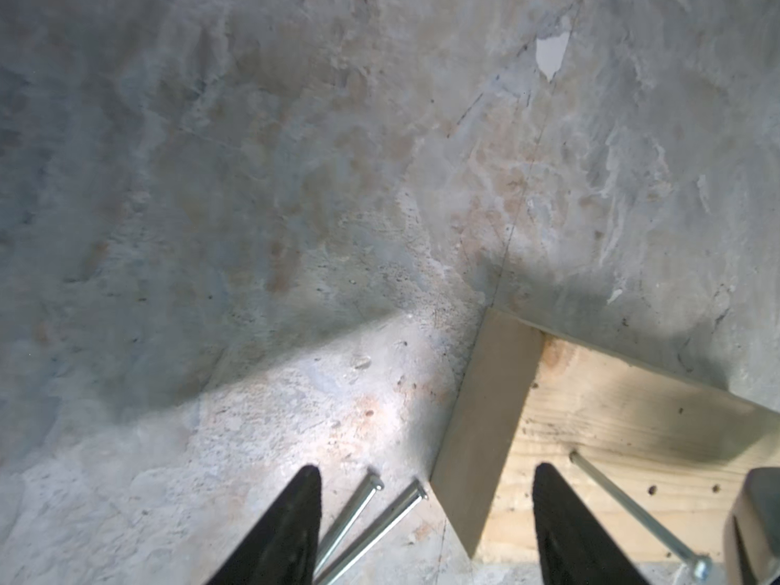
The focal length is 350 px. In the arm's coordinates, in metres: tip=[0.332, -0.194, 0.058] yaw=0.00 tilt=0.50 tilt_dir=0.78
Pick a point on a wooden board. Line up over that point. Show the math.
Wooden board: at (551, 396)
Where the gripper would land: (382, 395)
Error right in the image ≈ 0.052 m
Error up in the image ≈ 0.007 m
Image right, in the arm's axes = (cos(yaw), sin(yaw)) = (cos(0.00), sin(0.00)) = (1.000, 0.000)
Image up, in the arm's axes = (-sin(yaw), cos(yaw)) = (0.000, 1.000)
Move = error right · image right + error up · image up = 0.052 · (1.000, 0.000) + 0.007 · (0.000, 1.000) = (0.052, 0.007) m
New position = tip + move = (0.332, -0.194) + (0.052, 0.007) = (0.384, -0.187) m
Length of the move = √(0.052² + 0.007²) = 0.052 m
Lined up to begin with (within 0.02 m)? 0.052 ≥ 0.02, so no
